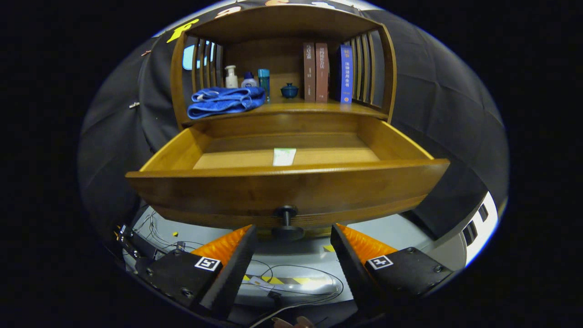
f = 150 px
(1) Which is closer: the spot at pixel x=258, y=189, the spot at pixel x=239, y=74? Use a full sentence.
Solution: Of the spot at pixel x=258, y=189 and the spot at pixel x=239, y=74, the lower depth value goes to the spot at pixel x=258, y=189.
(2) Where along the depth axis is the spot at pixel x=308, y=143, counting from the camera? Use a full sentence.
Solution: The camera is separated from the spot at pixel x=308, y=143 by 0.400 m.
(3) Find the distance between the spot at pixel x=315, y=210 and the camera. Use a full sentence.
Solution: The spot at pixel x=315, y=210 lies at roughly 0.182 m from the camera.
(4) From where this photo was taken, how far away is the spot at pixel x=407, y=132? Use a full sentence.
Solution: Measured from the camera, the spot at pixel x=407, y=132 is 0.656 m away.
(5) What's the spatial distance between the spot at pixel x=315, y=210 and the spot at pixel x=239, y=74? Use a full sentence.
Solution: The spot at pixel x=315, y=210 and the spot at pixel x=239, y=74 are 0.658 m apart.
